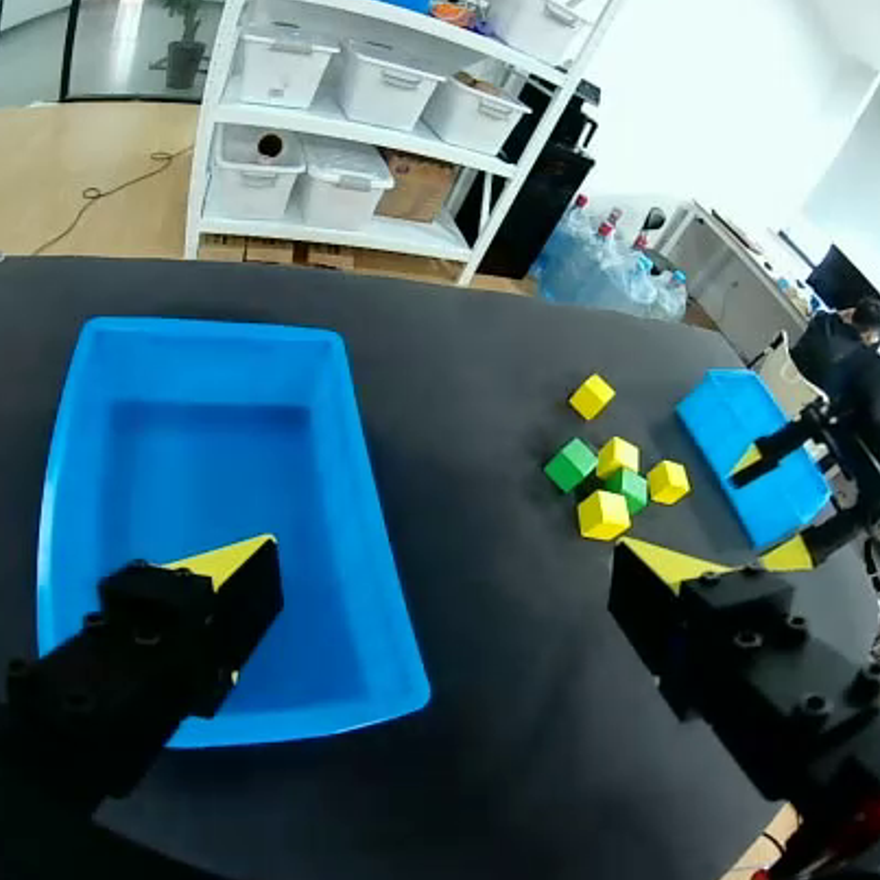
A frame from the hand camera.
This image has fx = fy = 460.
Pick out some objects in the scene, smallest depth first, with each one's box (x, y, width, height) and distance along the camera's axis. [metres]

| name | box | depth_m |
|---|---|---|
| large blue plastic tray | [37, 319, 393, 430] | 0.261 |
| yellow cube | [579, 491, 52, 51] | 0.339 |
| green cube | [544, 439, 54, 54] | 0.367 |
| green cube | [605, 469, 44, 46] | 0.371 |
| yellow cube | [596, 437, 44, 41] | 0.395 |
| yellow cube | [646, 461, 44, 43] | 0.399 |
| yellow cube | [570, 373, 46, 46] | 0.445 |
| large blue plastic tray | [677, 369, 153, 183] | 0.474 |
| white plastic storage box | [240, 22, 101, 87] | 1.055 |
| white plastic storage box | [338, 39, 107, 92] | 1.185 |
| white metal shelf | [214, 74, 301, 103] | 1.197 |
| white plastic storage box | [207, 124, 99, 97] | 1.278 |
| white plastic storage box | [424, 76, 107, 79] | 1.376 |
| white plastic storage box | [301, 138, 94, 91] | 1.407 |
| white metal shelf | [201, 201, 271, 61] | 1.785 |
| clear plastic water bottle | [528, 194, 66, 83] | 1.961 |

